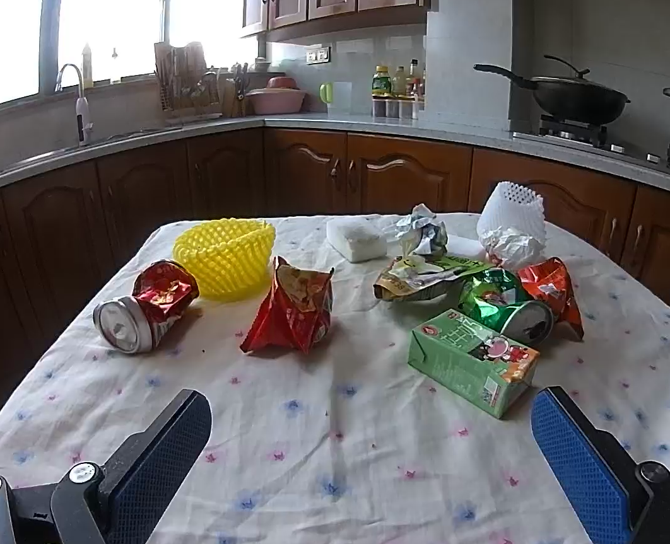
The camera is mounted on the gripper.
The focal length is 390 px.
what's the real distance the flowered tablecloth at (363, 502) to the green drink carton at (473, 362)
Give it in centimetres. Return JSON. -> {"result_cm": 11.8}
Estimate the distance from the camera to the crushed red can at (145, 313). Give it in centimetres. Return JSON. -> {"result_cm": 28.3}
What distance is the white block at (356, 244) from the camera at? Give it in centimetres. Return JSON. -> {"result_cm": 44.8}
Camera distance of the flowered tablecloth at (363, 502)? Give it in centimetres. Return JSON. -> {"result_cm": 18.0}
